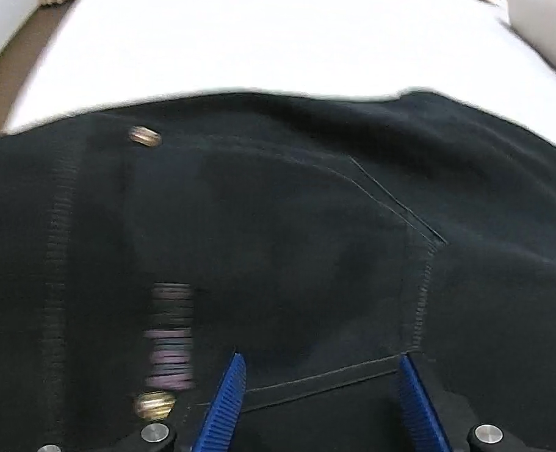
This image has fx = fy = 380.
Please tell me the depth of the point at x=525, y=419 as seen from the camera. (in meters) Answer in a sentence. The point at x=525, y=419 appears at a camera distance of 0.132 meters.
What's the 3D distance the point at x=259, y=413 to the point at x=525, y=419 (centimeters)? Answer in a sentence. distance from the point at x=259, y=413 to the point at x=525, y=419 is roughly 12.5 centimeters
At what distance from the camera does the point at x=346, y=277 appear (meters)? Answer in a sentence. Seen from the camera, the point at x=346, y=277 lies at a depth of 0.157 meters.
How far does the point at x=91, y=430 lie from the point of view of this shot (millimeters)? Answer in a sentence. The range from the camera to the point at x=91, y=430 is 107 millimeters.
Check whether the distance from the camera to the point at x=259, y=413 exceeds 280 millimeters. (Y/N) N.
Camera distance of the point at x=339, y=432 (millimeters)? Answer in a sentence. The distance between the lens and the point at x=339, y=432 is 120 millimeters.
